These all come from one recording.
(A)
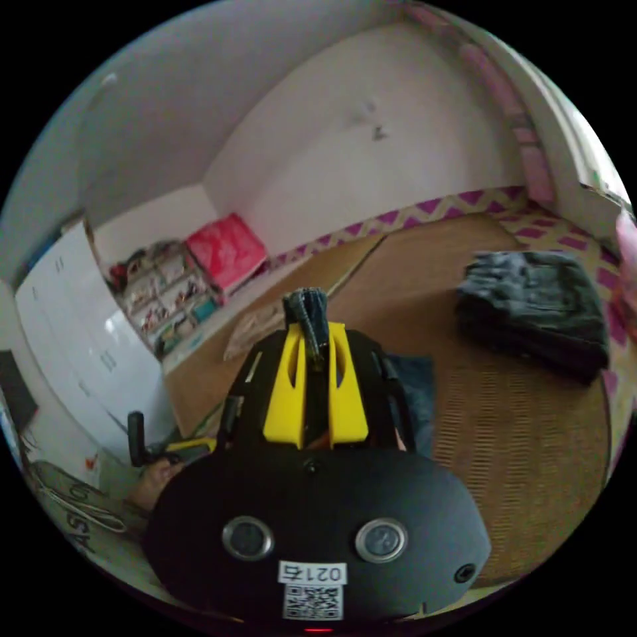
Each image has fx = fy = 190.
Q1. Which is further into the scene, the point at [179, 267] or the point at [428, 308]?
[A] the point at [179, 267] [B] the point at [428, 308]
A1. [A] the point at [179, 267]

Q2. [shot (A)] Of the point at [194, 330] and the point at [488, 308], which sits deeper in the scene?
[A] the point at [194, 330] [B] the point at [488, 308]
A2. [A] the point at [194, 330]

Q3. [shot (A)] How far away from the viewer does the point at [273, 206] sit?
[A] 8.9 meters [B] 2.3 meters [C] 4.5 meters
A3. [B] 2.3 meters

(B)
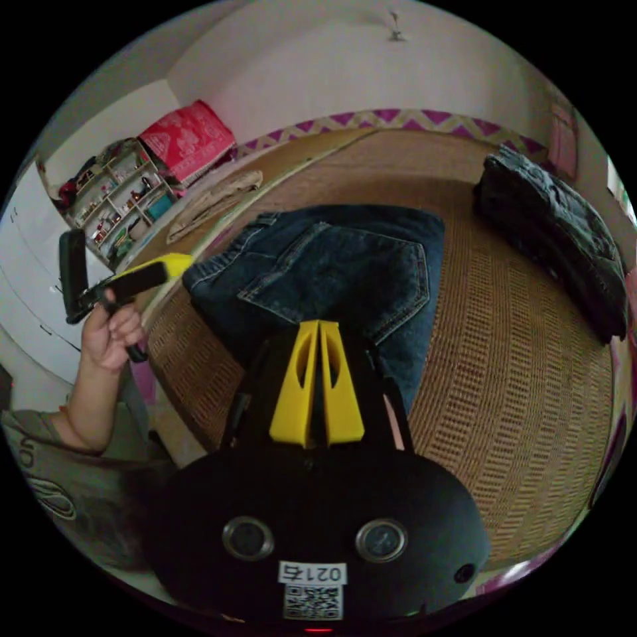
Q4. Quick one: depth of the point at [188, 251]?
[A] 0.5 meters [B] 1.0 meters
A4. [A] 0.5 meters

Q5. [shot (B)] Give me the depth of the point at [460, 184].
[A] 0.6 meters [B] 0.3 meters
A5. [B] 0.3 meters

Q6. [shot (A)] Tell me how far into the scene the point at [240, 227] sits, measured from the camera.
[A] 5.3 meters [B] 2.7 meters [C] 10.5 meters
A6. [B] 2.7 meters

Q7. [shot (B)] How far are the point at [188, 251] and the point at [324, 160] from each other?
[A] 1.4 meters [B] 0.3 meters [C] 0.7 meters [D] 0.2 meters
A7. [C] 0.7 meters

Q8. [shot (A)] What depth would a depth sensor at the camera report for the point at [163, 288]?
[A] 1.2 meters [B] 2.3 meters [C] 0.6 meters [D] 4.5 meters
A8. [B] 2.3 meters

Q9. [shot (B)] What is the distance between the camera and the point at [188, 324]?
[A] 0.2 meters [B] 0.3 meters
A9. [B] 0.3 meters

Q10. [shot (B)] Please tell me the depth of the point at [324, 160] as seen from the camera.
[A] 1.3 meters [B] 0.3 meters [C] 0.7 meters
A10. [C] 0.7 meters

